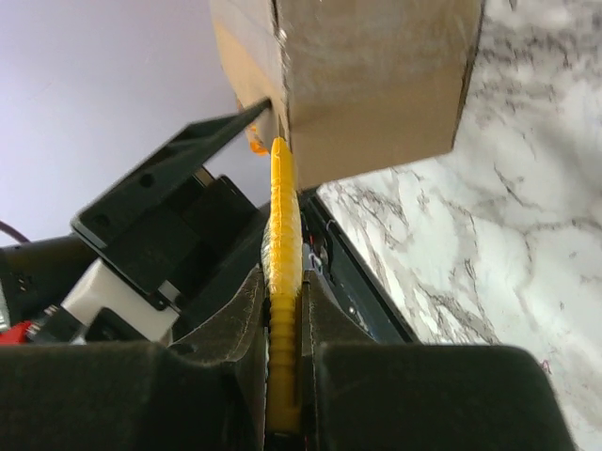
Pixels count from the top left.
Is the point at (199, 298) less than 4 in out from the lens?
No
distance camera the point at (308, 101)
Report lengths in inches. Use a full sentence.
The distance between the lens and the point at (308, 101) is 7.0 in.
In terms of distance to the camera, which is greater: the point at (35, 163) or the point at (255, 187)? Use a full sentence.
Comparing the point at (35, 163) with the point at (255, 187), the object at greater depth is the point at (255, 187).
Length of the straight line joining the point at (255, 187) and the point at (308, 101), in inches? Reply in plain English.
Straight-line distance, the point at (255, 187) to the point at (308, 101): 29.4 in.
